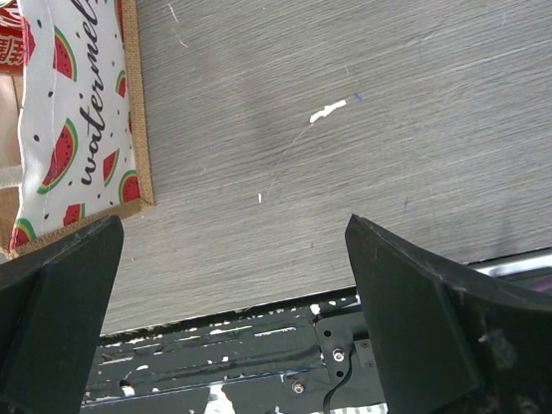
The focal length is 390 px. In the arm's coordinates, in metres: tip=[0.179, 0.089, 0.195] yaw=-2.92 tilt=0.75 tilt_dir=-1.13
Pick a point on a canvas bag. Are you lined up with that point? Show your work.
Canvas bag: at (83, 142)
Where the gripper would land if lowered straight down: (281, 168)
Error right in the image ≈ -0.119 m
Error up in the image ≈ 0.027 m
Image right, in the arm's axes = (cos(yaw), sin(yaw)) = (cos(-2.92), sin(-2.92)) = (-0.976, -0.220)
Image up, in the arm's axes = (-sin(yaw), cos(yaw)) = (0.220, -0.976)
Move = error right * image right + error up * image up = -0.119 * (-0.976, -0.220) + 0.027 * (0.220, -0.976) = (0.122, 0.000) m
Goal = tip + move = (0.179, 0.089) + (0.122, 0.000) = (0.301, 0.089) m
Distance to move = sqrt(0.122^2 + 0.000^2) = 0.122 m
Lined up (within 0.02 m)? 0.122 >= 0.02, so no
